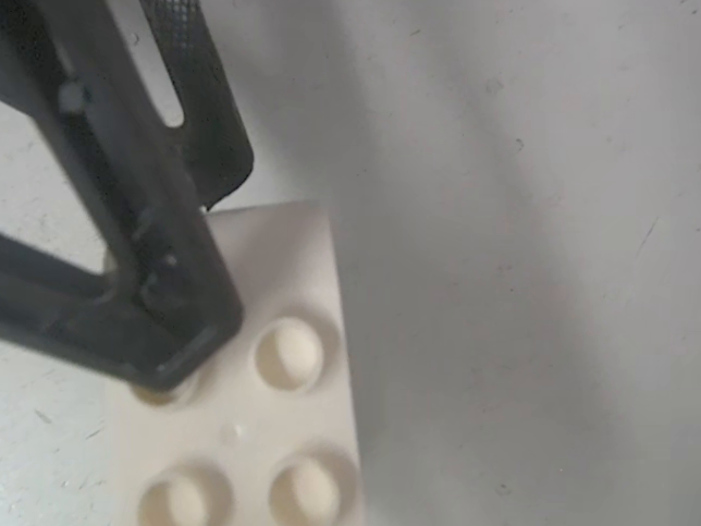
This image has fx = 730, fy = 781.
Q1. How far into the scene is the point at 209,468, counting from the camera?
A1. 99 mm.

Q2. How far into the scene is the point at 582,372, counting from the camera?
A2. 208 mm.

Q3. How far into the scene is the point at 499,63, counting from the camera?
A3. 206 mm.

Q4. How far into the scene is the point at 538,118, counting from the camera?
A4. 208 mm.

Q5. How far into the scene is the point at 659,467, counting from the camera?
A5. 212 mm.

